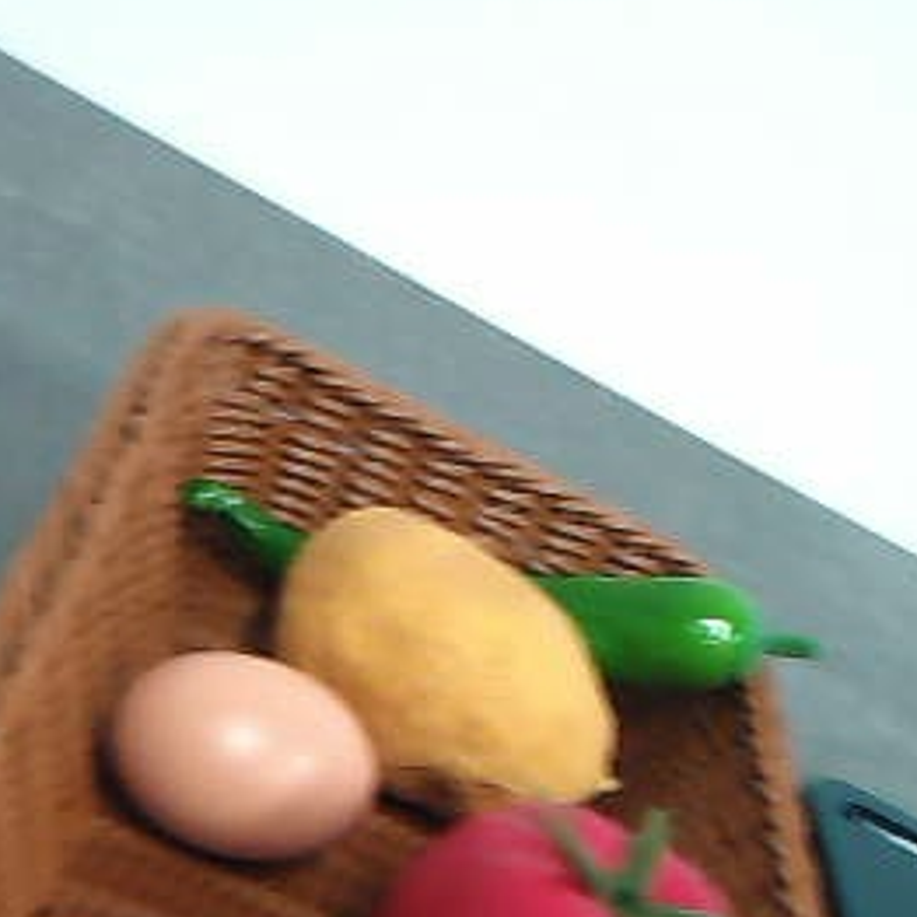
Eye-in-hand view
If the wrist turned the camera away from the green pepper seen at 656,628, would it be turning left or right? left
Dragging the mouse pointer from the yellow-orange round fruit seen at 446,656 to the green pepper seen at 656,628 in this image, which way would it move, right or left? right
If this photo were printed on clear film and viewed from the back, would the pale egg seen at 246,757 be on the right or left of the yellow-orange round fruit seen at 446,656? right
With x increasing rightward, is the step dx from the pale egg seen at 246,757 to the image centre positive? yes
